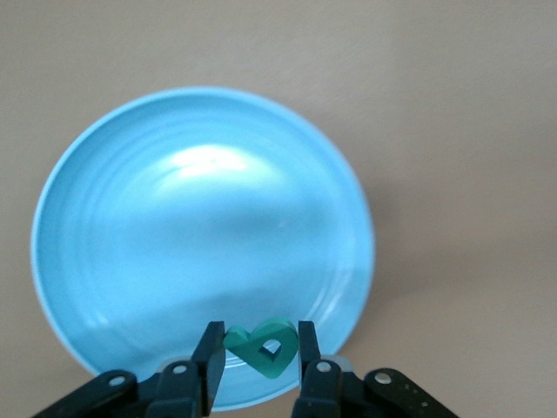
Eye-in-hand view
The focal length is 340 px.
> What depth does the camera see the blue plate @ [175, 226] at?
214 millimeters
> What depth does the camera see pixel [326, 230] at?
218 millimeters
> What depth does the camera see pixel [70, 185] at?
193 millimeters
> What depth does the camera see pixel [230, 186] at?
214 millimeters
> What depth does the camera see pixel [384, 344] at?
246 millimeters
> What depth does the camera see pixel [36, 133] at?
204 millimeters
